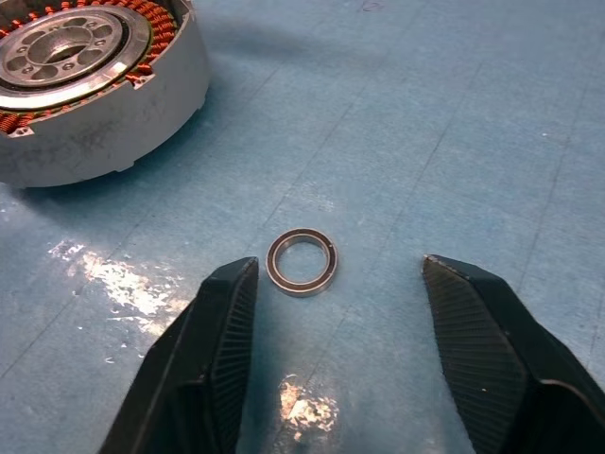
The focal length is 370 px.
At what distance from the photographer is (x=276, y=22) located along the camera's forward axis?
0.18 meters

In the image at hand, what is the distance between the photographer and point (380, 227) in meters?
0.12

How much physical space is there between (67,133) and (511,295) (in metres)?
0.12

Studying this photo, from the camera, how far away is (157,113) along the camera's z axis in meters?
0.12

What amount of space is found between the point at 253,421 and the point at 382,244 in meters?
0.06

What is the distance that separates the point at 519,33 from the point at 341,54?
8.2 cm

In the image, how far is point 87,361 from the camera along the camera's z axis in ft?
0.33

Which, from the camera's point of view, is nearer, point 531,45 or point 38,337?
point 38,337

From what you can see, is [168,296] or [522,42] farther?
[522,42]

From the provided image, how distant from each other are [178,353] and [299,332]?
0.04m

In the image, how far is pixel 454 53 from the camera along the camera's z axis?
0.16 m

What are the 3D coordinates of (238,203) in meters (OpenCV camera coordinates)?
(-0.019, -0.008, 0.124)

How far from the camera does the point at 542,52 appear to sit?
159 millimetres

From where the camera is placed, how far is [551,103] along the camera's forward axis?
0.14 meters

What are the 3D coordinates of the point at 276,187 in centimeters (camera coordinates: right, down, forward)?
(-0.7, -1.3, 12.7)

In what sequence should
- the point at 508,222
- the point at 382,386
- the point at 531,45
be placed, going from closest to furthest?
the point at 382,386 < the point at 508,222 < the point at 531,45

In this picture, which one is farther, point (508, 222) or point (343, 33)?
point (343, 33)

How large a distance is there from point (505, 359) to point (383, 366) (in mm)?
35

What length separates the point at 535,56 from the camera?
0.16m

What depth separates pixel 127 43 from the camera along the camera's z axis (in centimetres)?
13.1

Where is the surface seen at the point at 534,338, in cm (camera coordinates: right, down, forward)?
(4.2, 2.0, 6.5)

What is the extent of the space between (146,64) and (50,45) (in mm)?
48

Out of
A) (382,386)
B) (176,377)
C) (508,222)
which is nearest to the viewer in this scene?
(176,377)
